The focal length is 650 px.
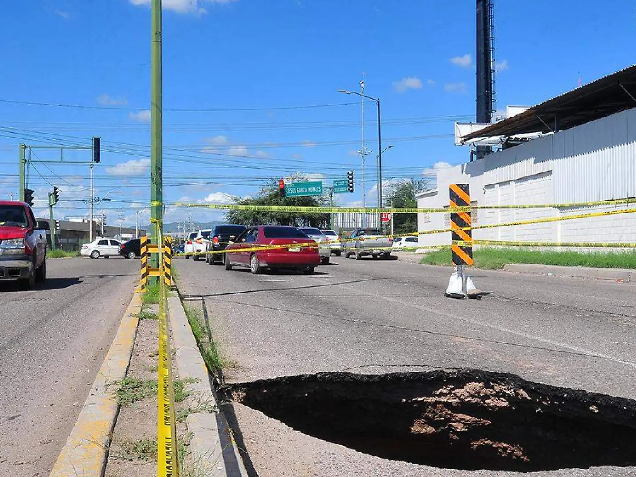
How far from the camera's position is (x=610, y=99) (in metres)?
24.6

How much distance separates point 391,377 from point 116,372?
223 cm

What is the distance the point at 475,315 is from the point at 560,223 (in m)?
17.8

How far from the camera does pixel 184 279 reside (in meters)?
15.7

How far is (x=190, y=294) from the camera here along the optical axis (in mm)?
11539

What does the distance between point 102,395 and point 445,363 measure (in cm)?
295

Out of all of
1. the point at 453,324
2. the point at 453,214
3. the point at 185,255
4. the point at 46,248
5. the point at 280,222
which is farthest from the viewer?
the point at 280,222

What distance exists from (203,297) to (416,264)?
16163 mm

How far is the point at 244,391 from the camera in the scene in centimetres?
498

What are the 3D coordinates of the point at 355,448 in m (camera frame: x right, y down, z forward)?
(0.31, 1.74, 5.37)

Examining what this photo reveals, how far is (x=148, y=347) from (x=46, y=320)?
340cm

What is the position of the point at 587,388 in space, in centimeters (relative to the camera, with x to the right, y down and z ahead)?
(203, 113, 496)

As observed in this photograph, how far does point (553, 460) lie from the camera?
4.83m

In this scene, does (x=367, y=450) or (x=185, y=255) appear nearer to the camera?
(x=367, y=450)

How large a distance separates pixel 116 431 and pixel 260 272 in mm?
15095

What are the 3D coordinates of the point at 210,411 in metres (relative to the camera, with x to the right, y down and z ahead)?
(-0.64, 1.03, 3.82)

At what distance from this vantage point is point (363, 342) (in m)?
6.82

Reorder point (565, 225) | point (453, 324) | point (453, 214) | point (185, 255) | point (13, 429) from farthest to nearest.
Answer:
1. point (565, 225)
2. point (185, 255)
3. point (453, 214)
4. point (453, 324)
5. point (13, 429)

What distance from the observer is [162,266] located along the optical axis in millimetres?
10010

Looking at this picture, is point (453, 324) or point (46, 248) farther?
point (46, 248)

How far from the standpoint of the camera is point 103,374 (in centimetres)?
504

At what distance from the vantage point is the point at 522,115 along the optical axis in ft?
86.1
